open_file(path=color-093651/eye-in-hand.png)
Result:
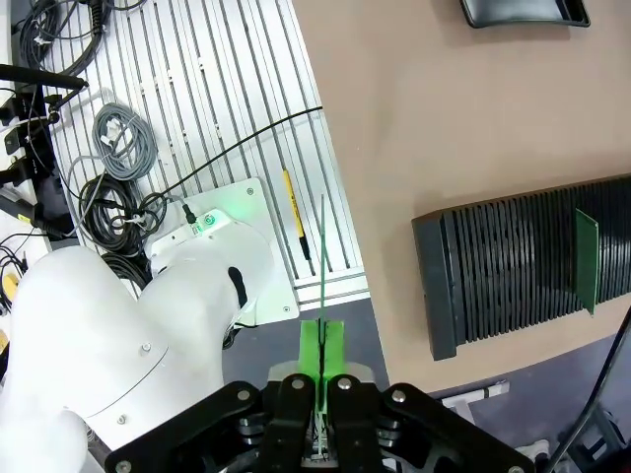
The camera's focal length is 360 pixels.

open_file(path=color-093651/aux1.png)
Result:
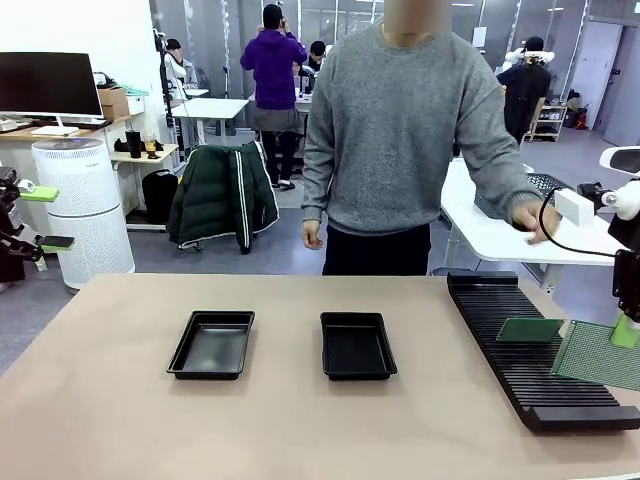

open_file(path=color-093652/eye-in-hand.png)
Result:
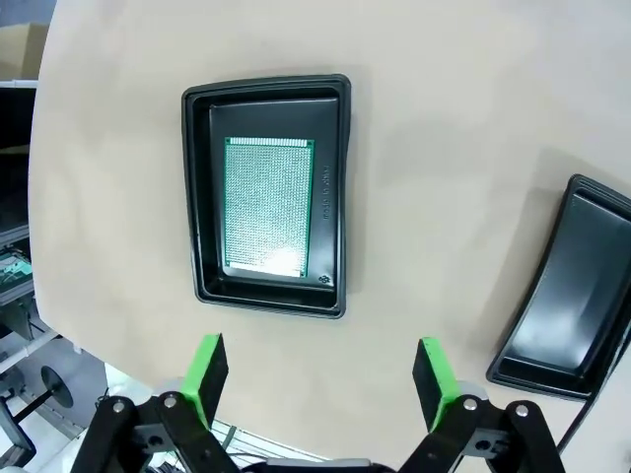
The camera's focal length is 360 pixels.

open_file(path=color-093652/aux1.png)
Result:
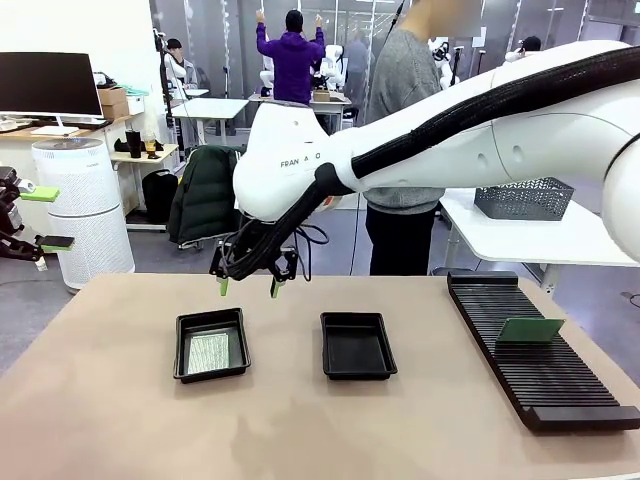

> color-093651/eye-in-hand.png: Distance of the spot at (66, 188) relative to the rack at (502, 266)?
30.8 inches
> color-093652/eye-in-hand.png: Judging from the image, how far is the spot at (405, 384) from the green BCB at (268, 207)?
8.5 inches
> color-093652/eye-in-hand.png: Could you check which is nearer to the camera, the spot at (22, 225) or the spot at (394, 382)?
The spot at (394, 382)
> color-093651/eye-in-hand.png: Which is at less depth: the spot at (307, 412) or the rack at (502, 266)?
The spot at (307, 412)
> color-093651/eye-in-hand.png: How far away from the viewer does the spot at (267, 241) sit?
22.1 inches
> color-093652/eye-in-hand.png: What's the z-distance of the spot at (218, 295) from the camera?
12.2 inches
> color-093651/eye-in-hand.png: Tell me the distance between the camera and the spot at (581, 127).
14.0 inches
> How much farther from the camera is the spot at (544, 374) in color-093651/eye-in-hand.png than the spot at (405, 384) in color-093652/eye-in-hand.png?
43.9 inches
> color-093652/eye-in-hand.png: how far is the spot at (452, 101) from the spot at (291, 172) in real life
5.6 inches
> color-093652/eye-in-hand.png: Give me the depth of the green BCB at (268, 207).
11.9 inches
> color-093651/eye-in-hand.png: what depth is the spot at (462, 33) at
13.5 inches
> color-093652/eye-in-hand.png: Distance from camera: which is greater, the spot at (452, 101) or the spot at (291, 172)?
The spot at (291, 172)
